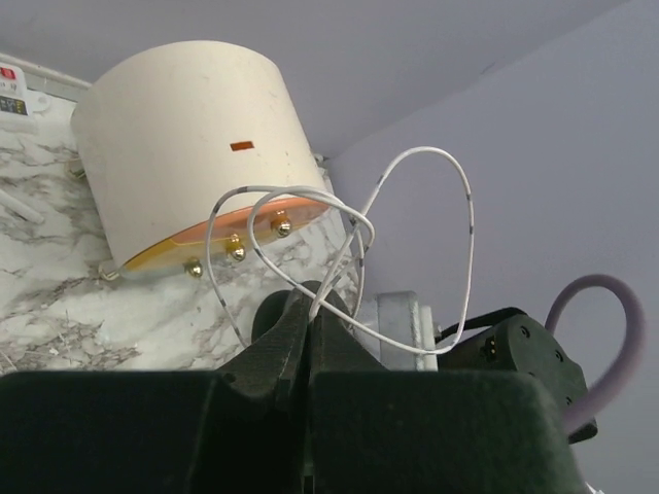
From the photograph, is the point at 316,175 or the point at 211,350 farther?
the point at 211,350

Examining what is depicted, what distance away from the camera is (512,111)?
798 mm

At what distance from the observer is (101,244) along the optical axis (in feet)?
1.571

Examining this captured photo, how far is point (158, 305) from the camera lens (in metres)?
0.515

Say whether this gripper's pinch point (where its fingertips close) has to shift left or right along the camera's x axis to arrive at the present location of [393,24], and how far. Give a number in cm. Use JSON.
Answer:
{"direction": "right", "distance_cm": 9.5}

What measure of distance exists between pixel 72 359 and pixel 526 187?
2.580ft

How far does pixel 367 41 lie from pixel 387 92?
181 mm

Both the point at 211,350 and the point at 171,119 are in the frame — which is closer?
the point at 171,119

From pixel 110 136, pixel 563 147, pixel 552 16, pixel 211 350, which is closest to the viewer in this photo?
pixel 110 136

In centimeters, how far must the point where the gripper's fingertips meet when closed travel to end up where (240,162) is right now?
24.5

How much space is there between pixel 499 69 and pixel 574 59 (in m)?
0.130

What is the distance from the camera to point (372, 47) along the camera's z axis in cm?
62.4

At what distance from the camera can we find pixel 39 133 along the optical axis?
0.460 meters

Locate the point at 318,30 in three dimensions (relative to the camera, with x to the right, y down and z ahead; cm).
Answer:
(-2.0, -30.5, 55.1)

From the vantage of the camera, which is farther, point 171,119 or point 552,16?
point 552,16

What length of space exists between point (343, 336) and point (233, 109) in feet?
1.058

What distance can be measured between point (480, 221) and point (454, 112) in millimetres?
241

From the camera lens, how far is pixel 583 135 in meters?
0.733

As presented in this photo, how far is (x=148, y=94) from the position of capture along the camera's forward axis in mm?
355

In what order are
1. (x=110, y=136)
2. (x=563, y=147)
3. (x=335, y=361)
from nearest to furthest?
(x=335, y=361)
(x=110, y=136)
(x=563, y=147)

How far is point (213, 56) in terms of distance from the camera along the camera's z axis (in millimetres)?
371

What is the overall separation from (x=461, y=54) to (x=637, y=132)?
332mm

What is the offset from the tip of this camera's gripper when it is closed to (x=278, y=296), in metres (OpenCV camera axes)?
(-0.085, 0.057, 0.532)

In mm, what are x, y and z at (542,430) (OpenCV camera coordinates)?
(16, 14, 30)

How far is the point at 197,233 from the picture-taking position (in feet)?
1.160

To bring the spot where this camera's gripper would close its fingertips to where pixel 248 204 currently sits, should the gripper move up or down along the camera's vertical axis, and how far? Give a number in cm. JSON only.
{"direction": "up", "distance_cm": 6.1}

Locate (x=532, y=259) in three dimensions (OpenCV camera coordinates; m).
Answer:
(0.390, 0.015, 0.783)
